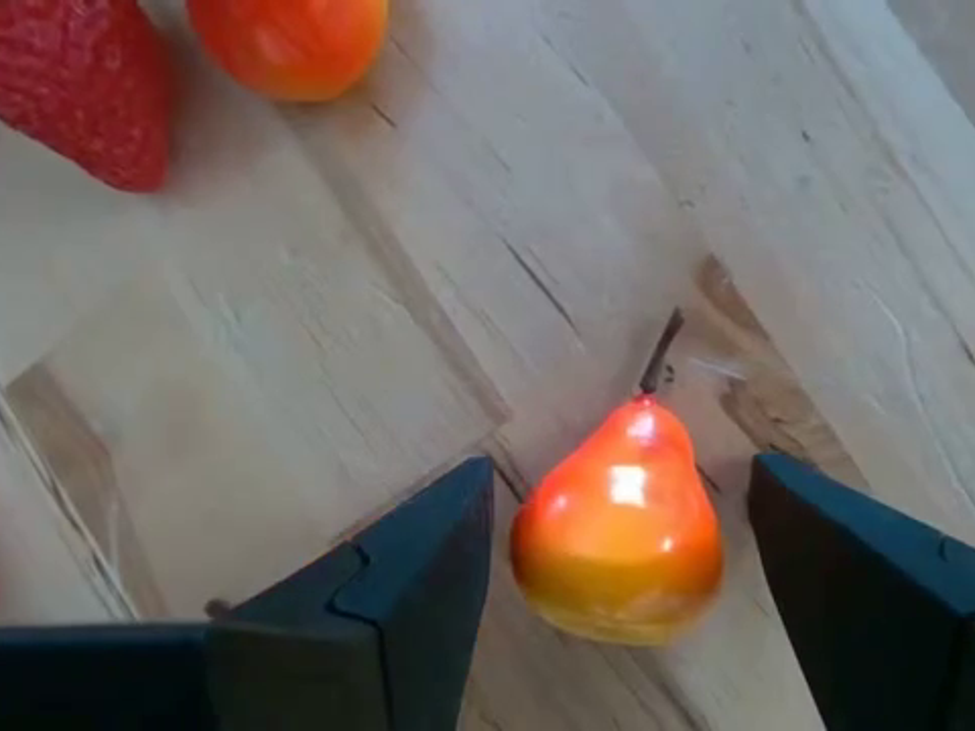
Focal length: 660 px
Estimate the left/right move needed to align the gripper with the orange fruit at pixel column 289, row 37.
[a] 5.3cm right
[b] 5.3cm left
b

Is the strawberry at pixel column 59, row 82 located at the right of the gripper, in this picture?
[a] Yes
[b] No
b

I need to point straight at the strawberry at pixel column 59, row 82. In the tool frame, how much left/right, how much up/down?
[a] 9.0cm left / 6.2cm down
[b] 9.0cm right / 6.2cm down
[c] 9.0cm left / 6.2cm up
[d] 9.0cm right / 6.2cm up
c

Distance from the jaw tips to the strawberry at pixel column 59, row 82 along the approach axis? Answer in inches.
0.6in

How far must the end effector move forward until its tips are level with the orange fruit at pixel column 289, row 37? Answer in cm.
1.5cm

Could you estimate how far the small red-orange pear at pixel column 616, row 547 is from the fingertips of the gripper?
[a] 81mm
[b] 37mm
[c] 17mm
c

